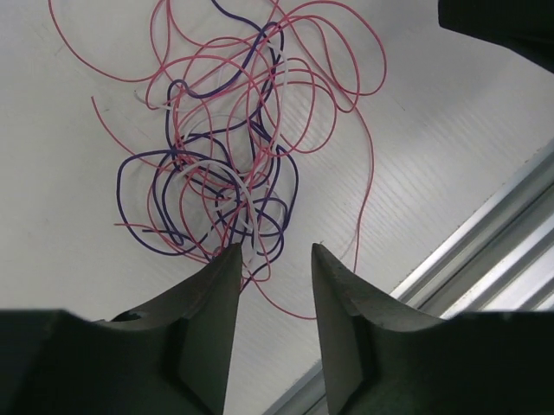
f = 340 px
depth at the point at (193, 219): 0.23 m
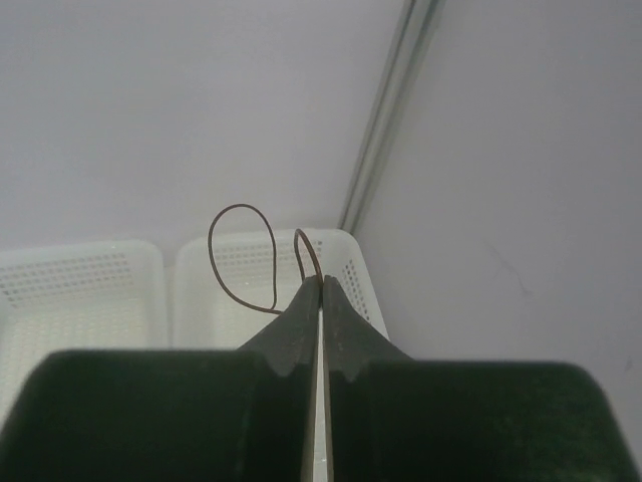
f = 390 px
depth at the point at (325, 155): 0.57 m
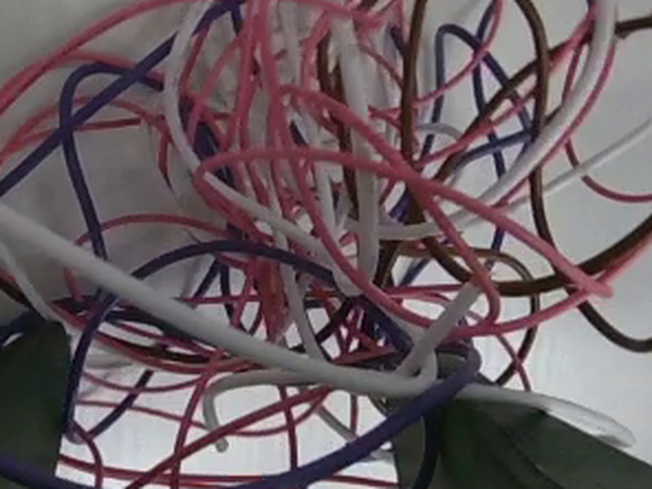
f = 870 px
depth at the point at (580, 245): 0.23 m
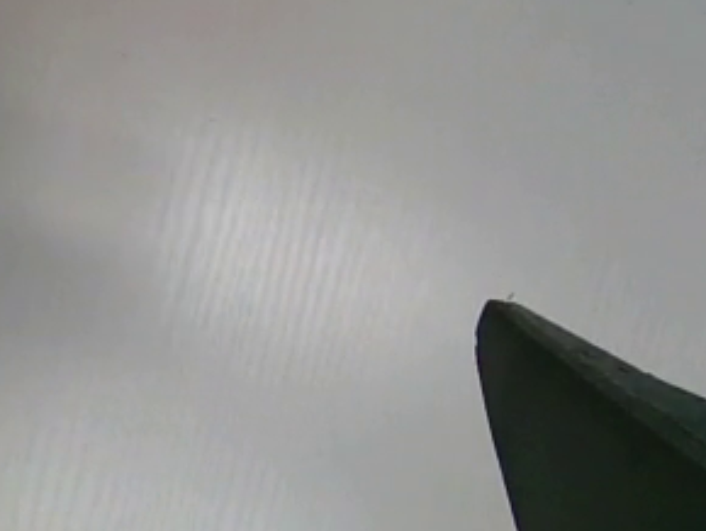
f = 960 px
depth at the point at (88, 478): 0.30 m
